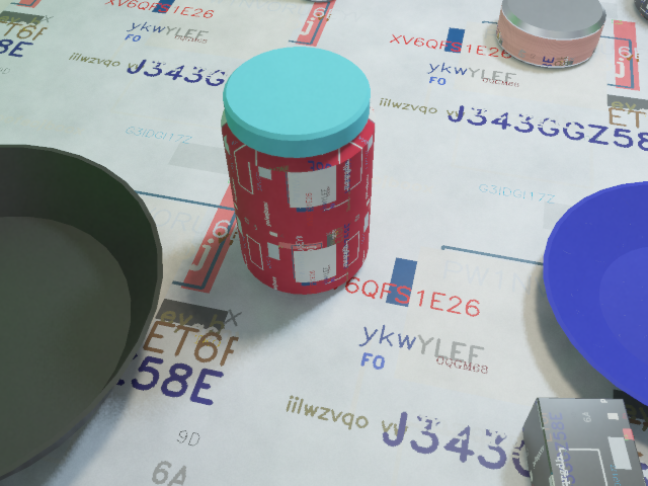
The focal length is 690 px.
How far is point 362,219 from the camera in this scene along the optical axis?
1.312ft

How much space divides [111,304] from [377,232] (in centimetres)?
17.5

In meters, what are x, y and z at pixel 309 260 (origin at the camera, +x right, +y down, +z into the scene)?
(-0.008, 0.010, 0.398)

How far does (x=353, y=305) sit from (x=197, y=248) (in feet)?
0.364

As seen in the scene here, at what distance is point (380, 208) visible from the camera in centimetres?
47.6

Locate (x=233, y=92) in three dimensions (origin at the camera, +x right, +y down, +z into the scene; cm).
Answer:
(-4.6, -7.6, 35.2)

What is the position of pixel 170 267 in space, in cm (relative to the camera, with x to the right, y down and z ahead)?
(-9.8, 1.6, 44.5)

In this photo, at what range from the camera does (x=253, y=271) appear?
42.8 centimetres

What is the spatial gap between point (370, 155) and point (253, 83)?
0.234 ft

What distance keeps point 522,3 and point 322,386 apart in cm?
37.3

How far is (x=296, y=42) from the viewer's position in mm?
602

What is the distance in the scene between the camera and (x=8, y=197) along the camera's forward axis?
0.465 metres

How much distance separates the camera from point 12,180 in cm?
46.1

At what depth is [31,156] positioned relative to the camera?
0.454 m

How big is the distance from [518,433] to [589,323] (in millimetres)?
81

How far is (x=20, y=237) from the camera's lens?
1.501ft

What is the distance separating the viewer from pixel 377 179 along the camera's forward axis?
0.493 metres
